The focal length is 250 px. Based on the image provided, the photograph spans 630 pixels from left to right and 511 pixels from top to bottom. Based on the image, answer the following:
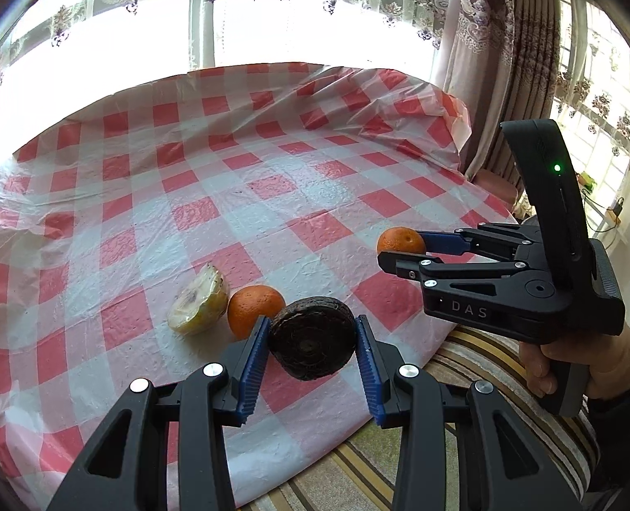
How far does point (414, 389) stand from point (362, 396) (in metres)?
0.113

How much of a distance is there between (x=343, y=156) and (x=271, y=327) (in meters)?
0.404

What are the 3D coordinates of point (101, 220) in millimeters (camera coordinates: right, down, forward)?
(-318, -54, 277)

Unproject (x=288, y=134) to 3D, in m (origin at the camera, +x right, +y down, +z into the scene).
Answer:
(-0.058, -0.268, 0.516)

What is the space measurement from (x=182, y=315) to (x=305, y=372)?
106 mm

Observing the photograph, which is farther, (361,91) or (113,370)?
(361,91)

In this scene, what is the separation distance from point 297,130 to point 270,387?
21.07 inches

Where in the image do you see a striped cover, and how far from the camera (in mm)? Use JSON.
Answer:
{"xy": [355, 473], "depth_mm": 112}

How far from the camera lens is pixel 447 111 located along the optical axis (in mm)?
401

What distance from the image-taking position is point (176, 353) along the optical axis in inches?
6.67

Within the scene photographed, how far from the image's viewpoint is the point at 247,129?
19.42 inches

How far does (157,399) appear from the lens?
0.200 feet

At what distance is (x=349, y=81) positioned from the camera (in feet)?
1.628

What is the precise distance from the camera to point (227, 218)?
0.289m

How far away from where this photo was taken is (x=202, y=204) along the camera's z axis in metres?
0.309

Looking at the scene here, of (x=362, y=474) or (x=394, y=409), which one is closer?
(x=394, y=409)

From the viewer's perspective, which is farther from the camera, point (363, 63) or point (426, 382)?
point (363, 63)

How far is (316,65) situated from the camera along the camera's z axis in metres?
0.545
